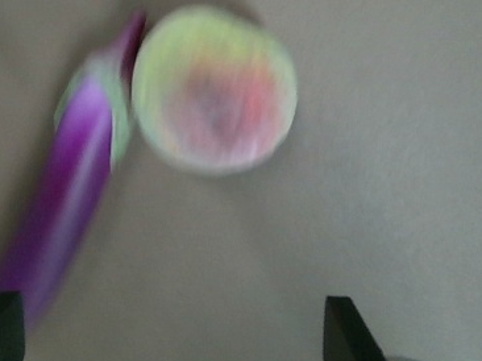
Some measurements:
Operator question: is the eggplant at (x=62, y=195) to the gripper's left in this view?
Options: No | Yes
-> Yes
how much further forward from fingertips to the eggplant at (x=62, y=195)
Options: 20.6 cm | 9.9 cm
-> 9.9 cm
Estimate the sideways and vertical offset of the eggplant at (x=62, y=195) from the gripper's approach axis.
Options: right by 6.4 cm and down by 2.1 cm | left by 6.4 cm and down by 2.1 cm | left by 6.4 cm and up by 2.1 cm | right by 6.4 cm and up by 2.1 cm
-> left by 6.4 cm and up by 2.1 cm
